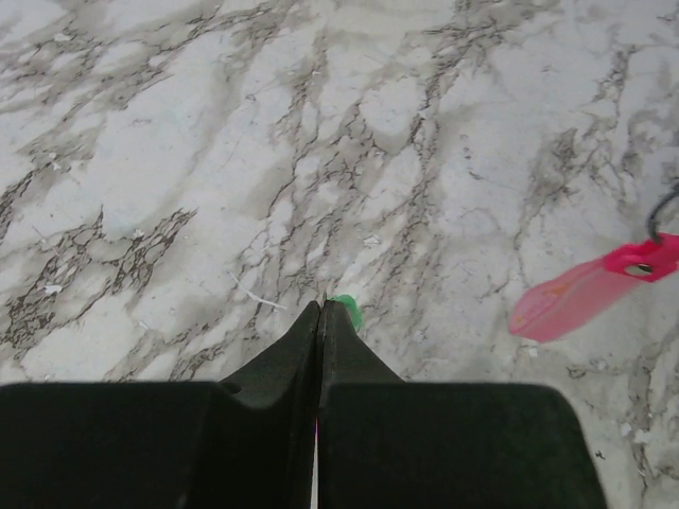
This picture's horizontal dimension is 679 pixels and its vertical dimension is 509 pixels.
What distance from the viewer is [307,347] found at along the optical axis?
3.88 inches

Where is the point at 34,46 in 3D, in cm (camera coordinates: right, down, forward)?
(-22.9, -15.9, 30.5)

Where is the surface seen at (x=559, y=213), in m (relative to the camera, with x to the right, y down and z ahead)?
(0.159, -0.034, 0.304)

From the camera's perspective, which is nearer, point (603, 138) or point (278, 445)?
point (278, 445)

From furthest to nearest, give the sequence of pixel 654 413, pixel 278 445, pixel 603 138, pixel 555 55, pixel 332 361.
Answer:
pixel 555 55 > pixel 603 138 > pixel 654 413 > pixel 332 361 > pixel 278 445

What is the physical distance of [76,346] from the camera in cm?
22.6

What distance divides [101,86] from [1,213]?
113 mm

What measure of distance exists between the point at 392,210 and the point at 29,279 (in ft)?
0.738

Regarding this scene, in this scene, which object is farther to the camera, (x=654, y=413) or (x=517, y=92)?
(x=517, y=92)

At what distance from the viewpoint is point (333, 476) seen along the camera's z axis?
0.030 meters

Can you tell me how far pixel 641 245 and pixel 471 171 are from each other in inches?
7.45

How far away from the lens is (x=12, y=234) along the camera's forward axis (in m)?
0.246

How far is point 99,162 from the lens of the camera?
10.76 inches

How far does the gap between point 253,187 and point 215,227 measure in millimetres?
38

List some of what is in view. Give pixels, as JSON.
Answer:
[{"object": "green key", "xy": [349, 303]}, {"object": "pink key", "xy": [578, 300]}]

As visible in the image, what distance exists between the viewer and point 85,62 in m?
0.305

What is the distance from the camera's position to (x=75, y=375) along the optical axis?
8.67 inches

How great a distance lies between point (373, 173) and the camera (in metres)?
0.297
